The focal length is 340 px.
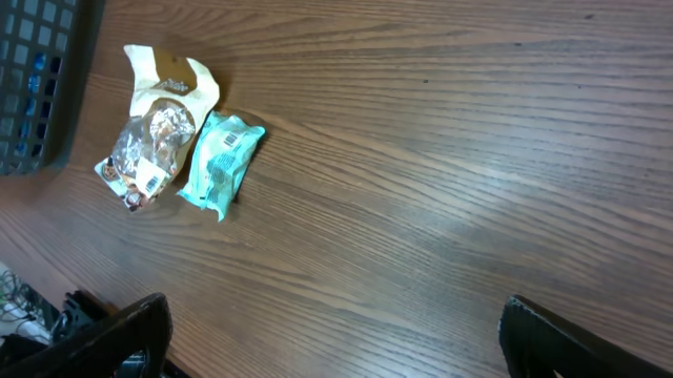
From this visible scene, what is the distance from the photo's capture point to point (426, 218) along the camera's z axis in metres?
0.33

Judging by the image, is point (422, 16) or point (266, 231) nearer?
point (422, 16)

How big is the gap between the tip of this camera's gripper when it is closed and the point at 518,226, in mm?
258

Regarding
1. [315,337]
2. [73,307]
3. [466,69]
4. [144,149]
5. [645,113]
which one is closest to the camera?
[645,113]

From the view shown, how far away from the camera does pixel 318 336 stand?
0.38m

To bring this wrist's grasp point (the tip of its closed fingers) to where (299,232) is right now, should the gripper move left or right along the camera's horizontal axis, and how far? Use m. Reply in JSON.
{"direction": "left", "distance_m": 0.039}

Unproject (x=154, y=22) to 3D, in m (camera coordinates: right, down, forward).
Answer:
(-0.275, -0.253, 0.518)

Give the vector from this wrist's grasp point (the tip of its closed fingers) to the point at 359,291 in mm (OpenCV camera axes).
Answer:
(27, 75, 265)

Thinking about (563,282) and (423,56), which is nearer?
(563,282)

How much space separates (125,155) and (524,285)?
0.49 metres

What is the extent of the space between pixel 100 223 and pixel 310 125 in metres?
0.42

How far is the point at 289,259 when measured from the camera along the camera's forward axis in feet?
1.31

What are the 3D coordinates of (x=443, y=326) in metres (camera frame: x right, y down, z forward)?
(0.104, 0.131, 0.321)

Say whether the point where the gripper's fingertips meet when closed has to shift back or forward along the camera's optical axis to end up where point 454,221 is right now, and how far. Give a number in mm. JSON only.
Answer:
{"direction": "forward", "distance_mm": 225}

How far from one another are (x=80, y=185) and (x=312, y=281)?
484mm

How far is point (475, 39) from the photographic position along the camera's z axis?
0.32m

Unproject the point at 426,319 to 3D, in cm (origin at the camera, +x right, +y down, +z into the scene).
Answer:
(9.0, 12.8, 32.8)

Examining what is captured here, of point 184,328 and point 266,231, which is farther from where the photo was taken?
point 184,328

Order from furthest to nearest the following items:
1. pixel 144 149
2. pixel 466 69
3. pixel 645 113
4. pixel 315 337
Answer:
pixel 144 149, pixel 315 337, pixel 466 69, pixel 645 113

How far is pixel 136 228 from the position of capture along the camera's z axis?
20.58 inches

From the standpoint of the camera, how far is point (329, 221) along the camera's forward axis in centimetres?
37.7

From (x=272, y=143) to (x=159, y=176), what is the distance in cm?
16.3

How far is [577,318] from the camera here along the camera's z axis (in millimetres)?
275

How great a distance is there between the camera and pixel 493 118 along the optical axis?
307 millimetres

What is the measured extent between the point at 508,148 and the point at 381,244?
0.15m

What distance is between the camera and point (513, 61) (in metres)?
0.30

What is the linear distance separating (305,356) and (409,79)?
323 millimetres
